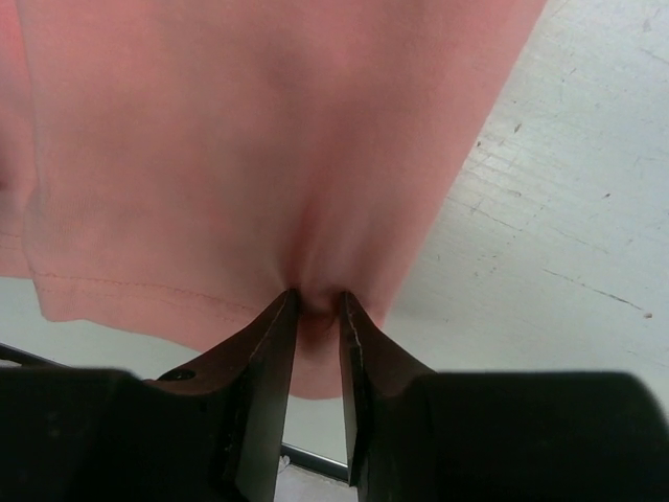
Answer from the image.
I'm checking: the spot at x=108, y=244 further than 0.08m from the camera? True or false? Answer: true
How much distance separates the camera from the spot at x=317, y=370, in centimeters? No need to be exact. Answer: 17
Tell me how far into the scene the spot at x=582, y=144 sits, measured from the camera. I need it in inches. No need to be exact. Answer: 4
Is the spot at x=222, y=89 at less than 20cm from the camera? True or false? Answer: true
